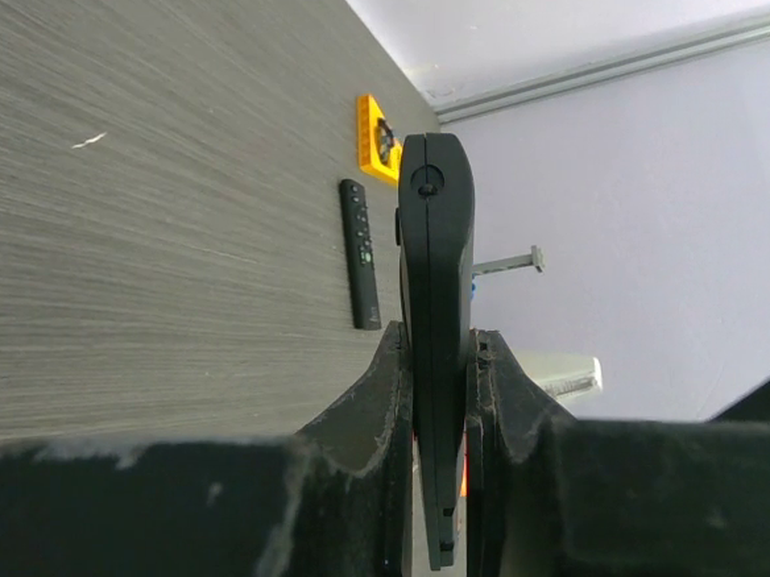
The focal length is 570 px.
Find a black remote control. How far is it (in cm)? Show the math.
Location: (355, 208)
Endpoints: (350, 180), (368, 328)
Span in pixels = √((368 - 350)² + (328 - 180)²) = 149 px
Actual span ≈ 15.0 cm
Depth = focal length · actual span / span in pixels = 570 · 15.0 / 149 = 57.4 cm
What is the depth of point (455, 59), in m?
0.90
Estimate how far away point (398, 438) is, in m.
0.08
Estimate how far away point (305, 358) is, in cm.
45.4
